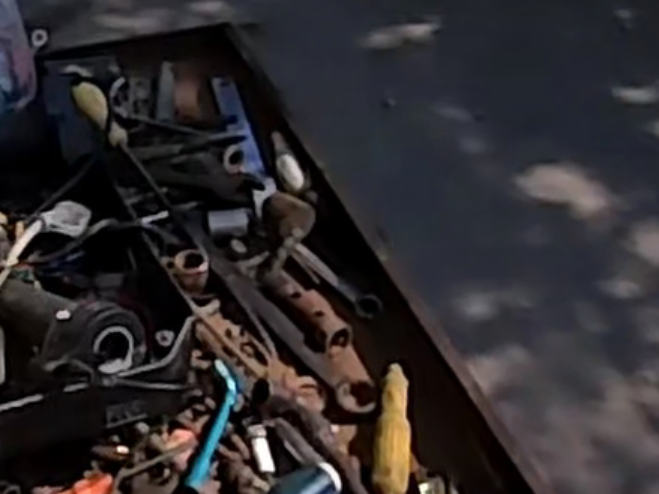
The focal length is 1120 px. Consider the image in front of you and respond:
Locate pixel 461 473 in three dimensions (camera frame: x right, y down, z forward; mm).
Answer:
(80, 137, 692)

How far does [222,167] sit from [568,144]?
1.318 m

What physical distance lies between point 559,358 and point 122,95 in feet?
3.023

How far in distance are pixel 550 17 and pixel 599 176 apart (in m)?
0.629

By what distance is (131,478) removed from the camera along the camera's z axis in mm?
655

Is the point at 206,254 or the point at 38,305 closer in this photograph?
the point at 38,305

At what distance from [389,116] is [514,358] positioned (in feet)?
1.857

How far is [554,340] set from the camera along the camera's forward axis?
1.701 m

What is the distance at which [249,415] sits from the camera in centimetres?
70.8

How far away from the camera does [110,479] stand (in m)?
0.652

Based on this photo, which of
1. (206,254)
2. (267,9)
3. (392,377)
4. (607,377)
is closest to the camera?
(392,377)

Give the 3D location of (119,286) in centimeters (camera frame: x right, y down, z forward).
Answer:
(-14.0, 2.6, 74.1)

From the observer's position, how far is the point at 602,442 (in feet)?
4.973

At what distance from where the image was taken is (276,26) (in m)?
2.290

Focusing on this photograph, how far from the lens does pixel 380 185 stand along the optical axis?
1.875 m

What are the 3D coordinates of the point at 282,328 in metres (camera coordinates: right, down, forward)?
(-0.032, 0.056, 0.772)

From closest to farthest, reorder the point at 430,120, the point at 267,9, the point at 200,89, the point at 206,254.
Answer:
1. the point at 206,254
2. the point at 200,89
3. the point at 430,120
4. the point at 267,9

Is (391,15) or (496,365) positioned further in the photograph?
(391,15)

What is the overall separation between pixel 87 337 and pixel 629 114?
67.06 inches

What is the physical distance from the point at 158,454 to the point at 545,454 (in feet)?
3.090

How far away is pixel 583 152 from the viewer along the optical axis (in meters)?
2.053

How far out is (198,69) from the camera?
3.277 ft

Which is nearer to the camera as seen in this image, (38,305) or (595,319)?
(38,305)
